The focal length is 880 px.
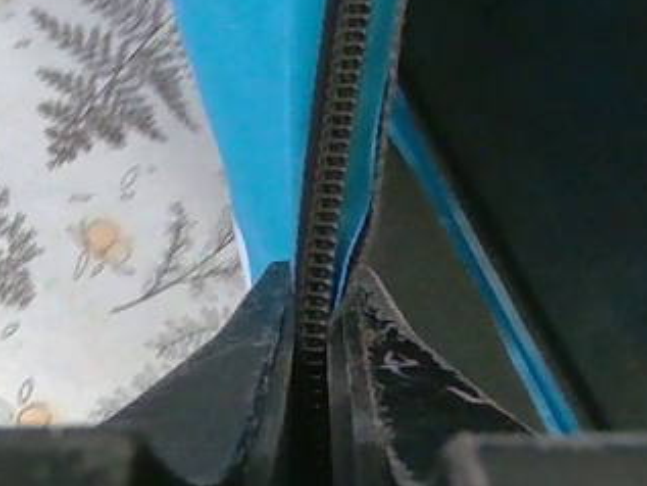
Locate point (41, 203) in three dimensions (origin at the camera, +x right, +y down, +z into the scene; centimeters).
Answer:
(-9.1, -1.3, 28.4)

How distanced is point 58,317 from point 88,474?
0.837ft

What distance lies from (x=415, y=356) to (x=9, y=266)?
0.680 ft

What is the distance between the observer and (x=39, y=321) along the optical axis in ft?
0.915

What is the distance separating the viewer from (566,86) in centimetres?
25.7

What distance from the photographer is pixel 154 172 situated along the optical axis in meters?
0.301

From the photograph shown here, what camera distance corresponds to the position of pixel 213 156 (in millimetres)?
312

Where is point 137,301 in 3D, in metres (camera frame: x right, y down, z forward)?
(-0.061, 0.019, 0.294)

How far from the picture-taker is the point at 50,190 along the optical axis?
28.6 cm

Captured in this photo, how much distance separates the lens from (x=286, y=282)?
132mm

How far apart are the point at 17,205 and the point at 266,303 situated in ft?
0.605

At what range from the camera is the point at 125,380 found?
0.288m

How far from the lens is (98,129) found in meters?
0.295

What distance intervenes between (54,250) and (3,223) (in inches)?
0.70

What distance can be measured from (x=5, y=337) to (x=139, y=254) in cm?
5.0

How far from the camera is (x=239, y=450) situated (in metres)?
0.075

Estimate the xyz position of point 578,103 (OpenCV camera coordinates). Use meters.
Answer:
(0.076, -0.042, 0.258)
